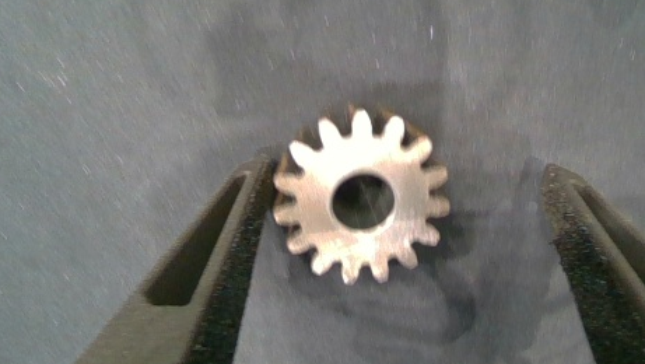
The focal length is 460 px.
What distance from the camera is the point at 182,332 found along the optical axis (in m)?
0.072

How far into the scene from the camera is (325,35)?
119mm

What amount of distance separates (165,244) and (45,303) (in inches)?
1.57

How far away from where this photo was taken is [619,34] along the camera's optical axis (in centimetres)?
12.1

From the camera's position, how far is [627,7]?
11.9cm

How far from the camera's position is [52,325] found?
0.464 ft

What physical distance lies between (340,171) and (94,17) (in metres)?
0.072

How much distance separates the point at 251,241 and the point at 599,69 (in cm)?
10.8

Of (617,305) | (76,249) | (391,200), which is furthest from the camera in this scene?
(76,249)

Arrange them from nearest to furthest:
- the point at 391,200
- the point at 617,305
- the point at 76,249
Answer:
the point at 617,305, the point at 391,200, the point at 76,249

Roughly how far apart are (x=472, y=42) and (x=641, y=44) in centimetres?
5.1

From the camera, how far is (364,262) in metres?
0.112

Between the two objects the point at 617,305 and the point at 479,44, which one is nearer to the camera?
the point at 617,305

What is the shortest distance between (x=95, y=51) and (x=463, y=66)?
0.095 meters

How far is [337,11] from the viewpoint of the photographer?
0.118 m

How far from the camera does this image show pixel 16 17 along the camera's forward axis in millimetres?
117

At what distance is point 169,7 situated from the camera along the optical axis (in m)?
0.117

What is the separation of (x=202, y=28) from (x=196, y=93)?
0.053ft

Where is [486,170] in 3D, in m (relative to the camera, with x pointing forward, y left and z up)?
(0.131, -0.049, 0.004)

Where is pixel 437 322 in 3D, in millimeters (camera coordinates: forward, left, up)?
(146, -38, -46)

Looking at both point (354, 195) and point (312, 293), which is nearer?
point (354, 195)

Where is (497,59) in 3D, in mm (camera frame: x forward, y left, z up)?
(122, -49, 34)

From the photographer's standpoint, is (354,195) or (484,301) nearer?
(354,195)
